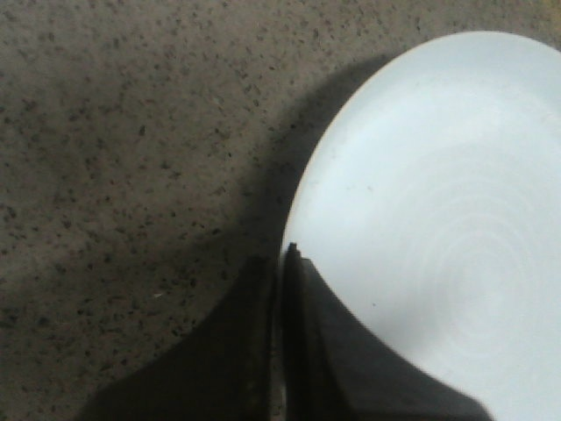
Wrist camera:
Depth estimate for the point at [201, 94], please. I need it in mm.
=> The camera is 154 millimeters from the point at [201, 94].
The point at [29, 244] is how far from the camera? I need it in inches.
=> The camera is 5.0 inches from the point at [29, 244].
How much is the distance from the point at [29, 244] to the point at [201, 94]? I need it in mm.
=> Somewhere around 73 millimeters.
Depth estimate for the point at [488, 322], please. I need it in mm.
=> 177 millimeters, roughly.
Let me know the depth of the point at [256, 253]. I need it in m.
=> I'd say 0.149 meters.
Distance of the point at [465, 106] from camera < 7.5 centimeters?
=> No.
